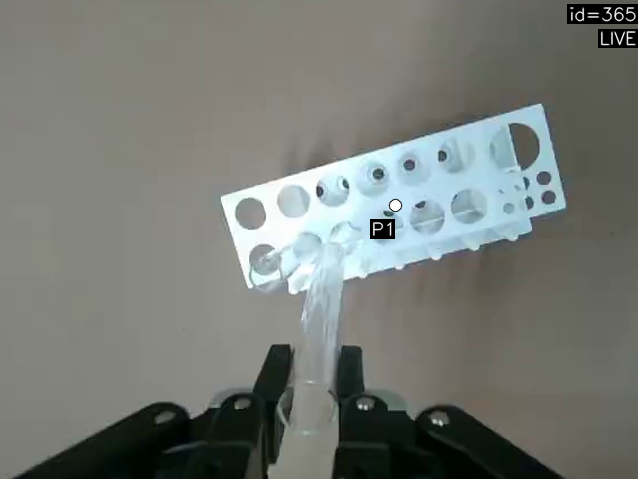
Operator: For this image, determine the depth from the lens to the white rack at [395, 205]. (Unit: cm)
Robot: As far as I can tell, the white rack at [395, 205] is 29.1cm from the camera.
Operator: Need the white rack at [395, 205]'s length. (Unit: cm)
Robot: The maximum extent of the white rack at [395, 205] is roughly 22.1cm.
